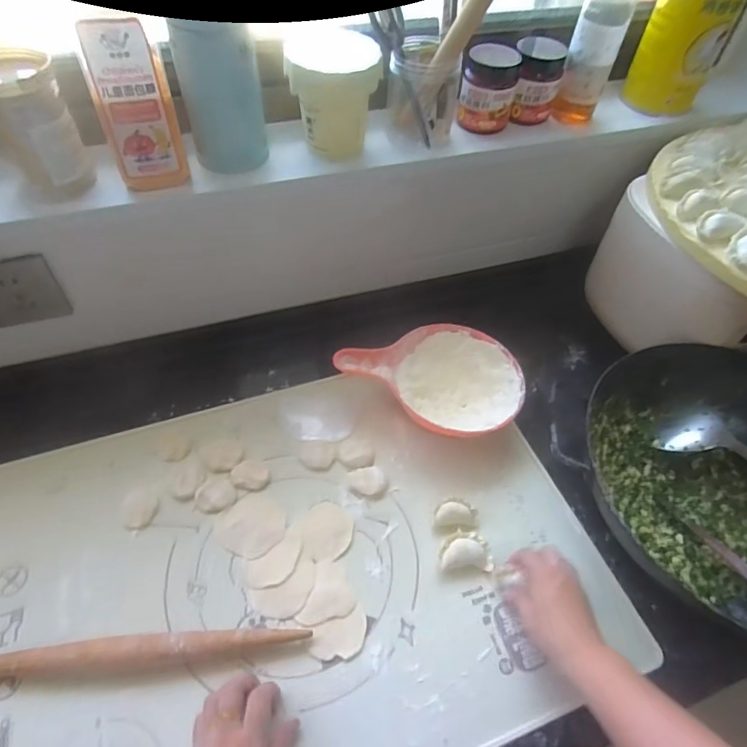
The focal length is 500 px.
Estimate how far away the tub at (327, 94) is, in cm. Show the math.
Opposite edges: (333, 27), (333, 160)
Physical size ≈ 15.9 cm
Size in pixels = 160 − 27 = 133 px
Distance = focal length × physical size / size in pixels = 500 × 15.9 / 133 = 59.8 cm
